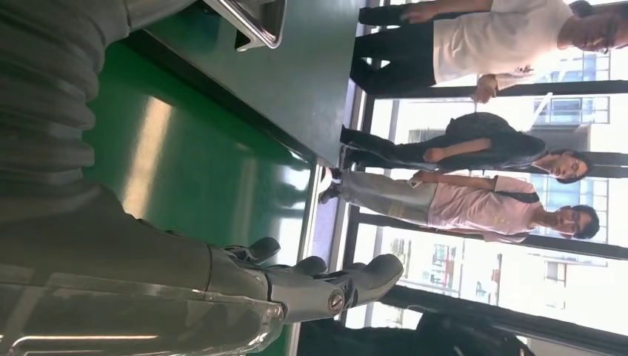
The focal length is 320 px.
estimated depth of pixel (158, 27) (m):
0.28
